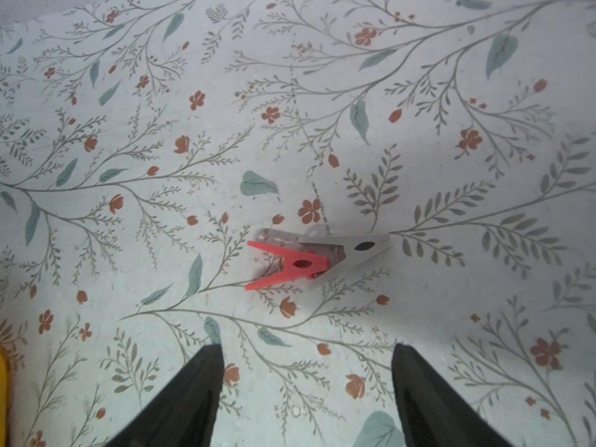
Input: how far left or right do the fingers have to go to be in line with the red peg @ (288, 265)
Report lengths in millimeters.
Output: left 12mm
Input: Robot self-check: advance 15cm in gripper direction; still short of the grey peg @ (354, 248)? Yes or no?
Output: no
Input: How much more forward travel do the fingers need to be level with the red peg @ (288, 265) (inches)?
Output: 2.5in
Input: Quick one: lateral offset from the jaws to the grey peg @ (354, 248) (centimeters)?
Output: right 2.7cm
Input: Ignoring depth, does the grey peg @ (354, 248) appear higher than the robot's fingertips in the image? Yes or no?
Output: yes
